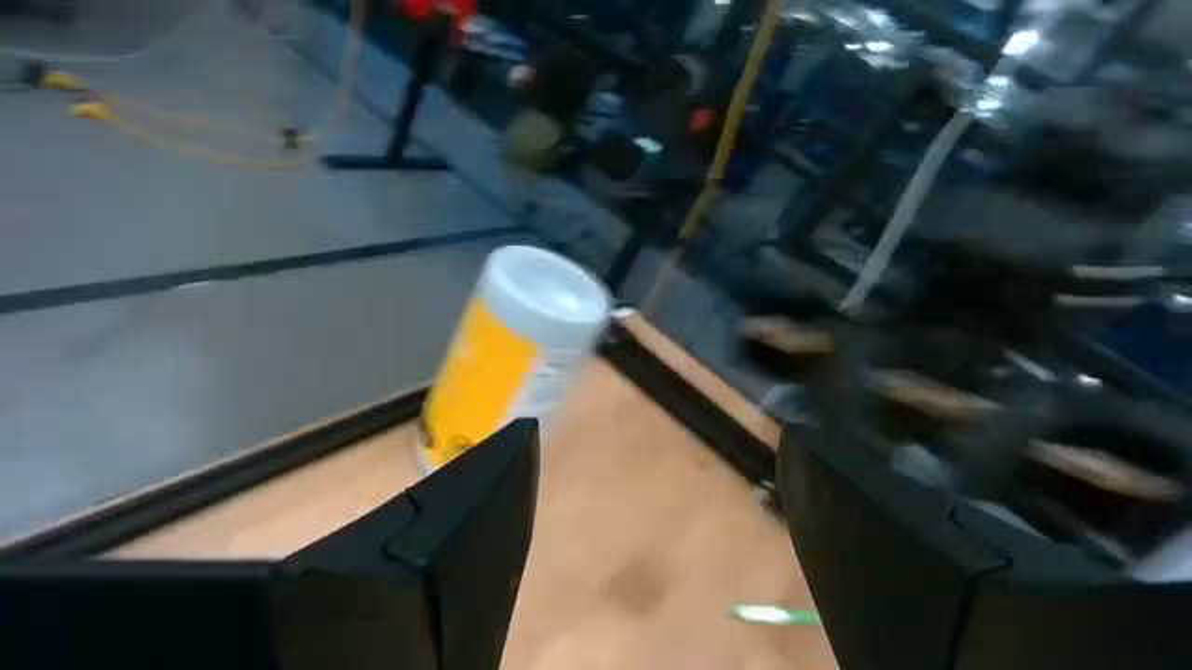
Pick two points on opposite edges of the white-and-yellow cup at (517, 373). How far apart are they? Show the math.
True size ≈ 10.4 cm
Edges: (451, 340), (563, 396)
Apparent size = √((563 - 451)² + (396 - 340)²) = 125 px
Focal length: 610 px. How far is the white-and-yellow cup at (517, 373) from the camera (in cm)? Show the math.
Distance = focal length · true size / apparent size = 610 · 10.4 / 125 = 50.8 cm
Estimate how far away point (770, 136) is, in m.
3.40
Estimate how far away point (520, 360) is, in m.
0.47
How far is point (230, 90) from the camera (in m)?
2.88
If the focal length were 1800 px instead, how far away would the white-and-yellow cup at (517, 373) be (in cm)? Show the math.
Distance = focal length · true size / apparent size = 1800 · 10.4 / 125 = 149.8 cm
